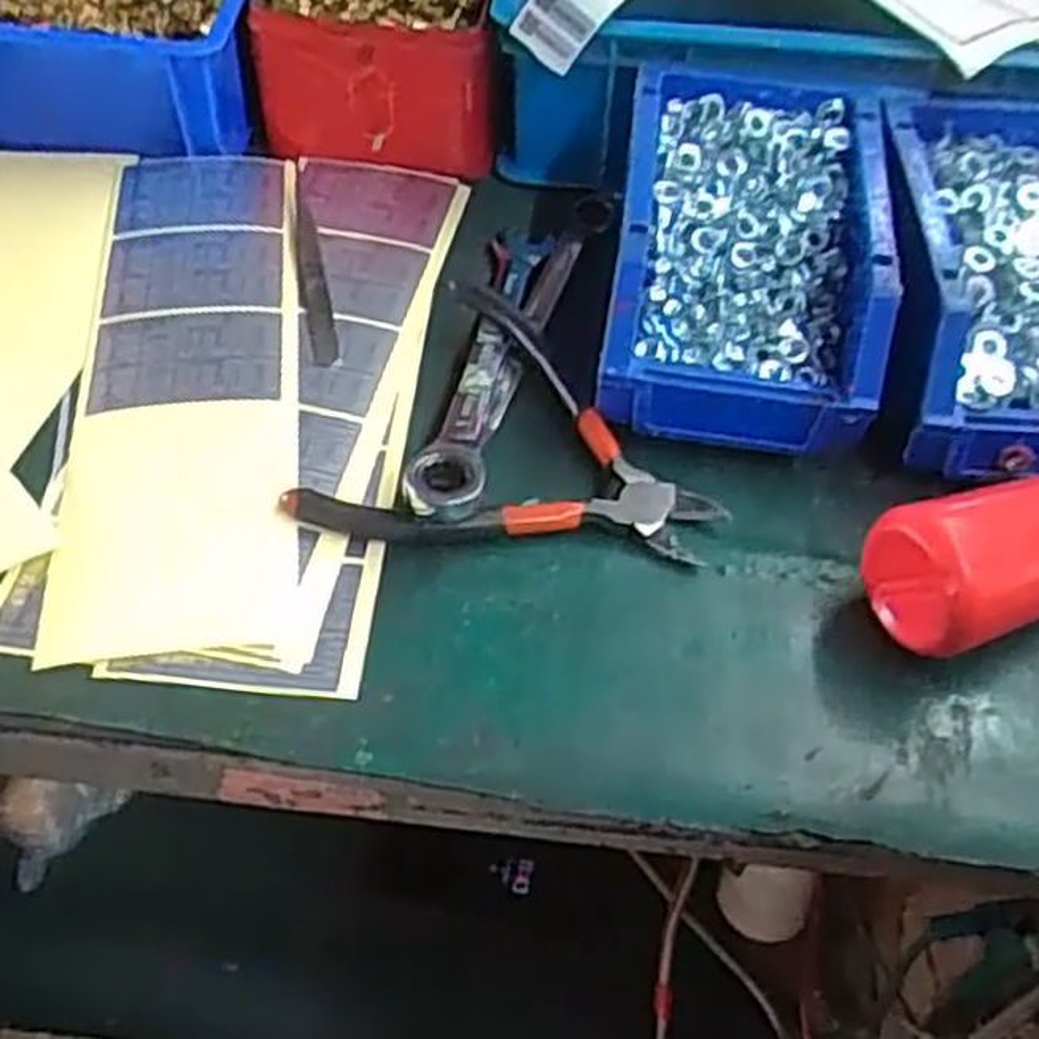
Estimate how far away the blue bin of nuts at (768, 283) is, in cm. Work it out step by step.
Opposite edges: (748, 75), (748, 449)
True size parallel to the image plane ≈ 14.9 cm
Size in pixels = 449 − 75 = 374 px
Focal length ≈ 1100 px
Depth = focal length × true size / size in pixels = 1100 × 14.9 / 374 = 43.8 cm
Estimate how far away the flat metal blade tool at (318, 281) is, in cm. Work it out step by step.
Opposite edges: (298, 196), (329, 366)
True size parallel to the image plane ≈ 7.5 cm
Size in pixels = √((329 − 298)² + (366 − 196)²) = 173 px
Depth = focal length × true size / size in pixels = 1100 × 7.5 / 173 = 47.7 cm
